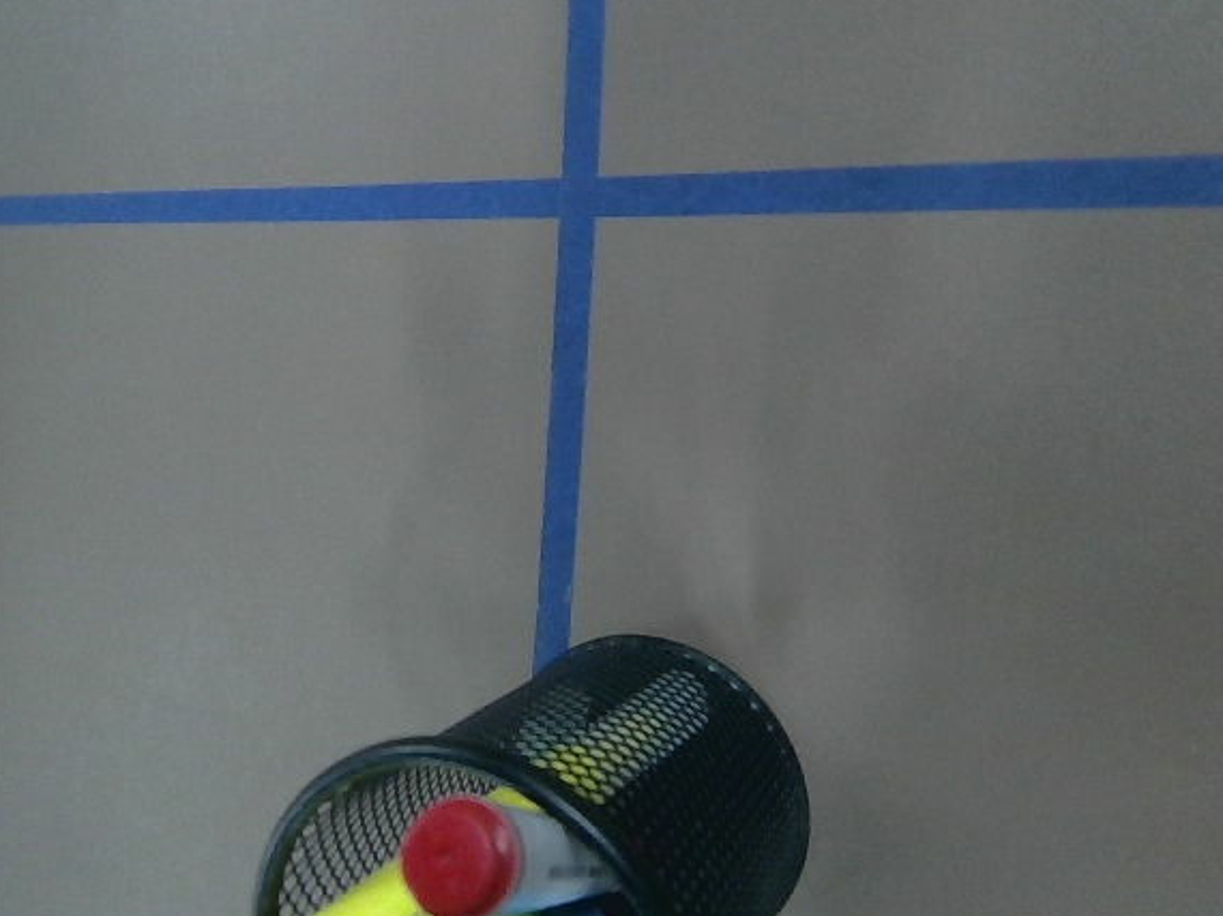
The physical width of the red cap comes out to 1.6 centimeters.
